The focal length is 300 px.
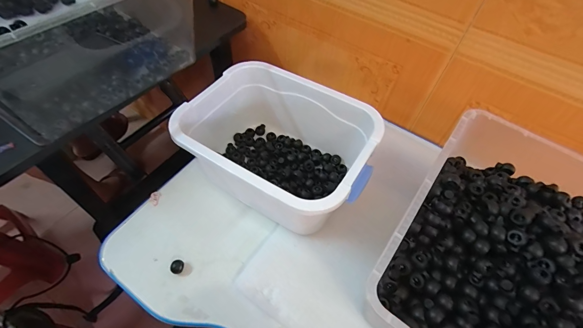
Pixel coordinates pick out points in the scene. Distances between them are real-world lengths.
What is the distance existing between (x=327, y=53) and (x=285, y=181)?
27.3 centimetres

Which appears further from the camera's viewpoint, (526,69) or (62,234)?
(62,234)

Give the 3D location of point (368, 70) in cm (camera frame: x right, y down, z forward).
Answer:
(13.6, -16.4, 53.0)

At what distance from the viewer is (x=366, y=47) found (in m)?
0.507

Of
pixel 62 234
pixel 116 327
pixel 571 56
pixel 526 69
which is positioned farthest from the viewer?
pixel 62 234

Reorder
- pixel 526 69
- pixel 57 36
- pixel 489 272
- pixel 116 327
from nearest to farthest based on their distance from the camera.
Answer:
pixel 489 272
pixel 526 69
pixel 57 36
pixel 116 327

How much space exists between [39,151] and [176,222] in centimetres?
19.3

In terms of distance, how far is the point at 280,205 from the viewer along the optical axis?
439 mm

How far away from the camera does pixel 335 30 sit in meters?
0.527

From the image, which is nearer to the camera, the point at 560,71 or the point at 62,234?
the point at 560,71

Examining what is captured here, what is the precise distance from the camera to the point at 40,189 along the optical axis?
1.169m

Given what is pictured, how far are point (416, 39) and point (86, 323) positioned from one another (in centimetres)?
115.1

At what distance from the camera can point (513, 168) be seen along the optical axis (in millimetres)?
397

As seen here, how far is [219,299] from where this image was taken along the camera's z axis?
38.2 centimetres

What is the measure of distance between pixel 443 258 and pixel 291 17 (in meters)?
0.477

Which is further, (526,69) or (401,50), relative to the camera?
(401,50)

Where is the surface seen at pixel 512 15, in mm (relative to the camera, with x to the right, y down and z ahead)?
(272, -182, 368)

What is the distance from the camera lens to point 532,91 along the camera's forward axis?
0.408 metres

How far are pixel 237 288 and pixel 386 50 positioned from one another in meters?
0.425

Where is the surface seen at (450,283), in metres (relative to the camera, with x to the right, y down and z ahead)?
(0.158, 0.119, 0.297)

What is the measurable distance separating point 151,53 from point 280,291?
424 millimetres

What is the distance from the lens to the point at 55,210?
1.255m

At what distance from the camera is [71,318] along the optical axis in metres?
0.886
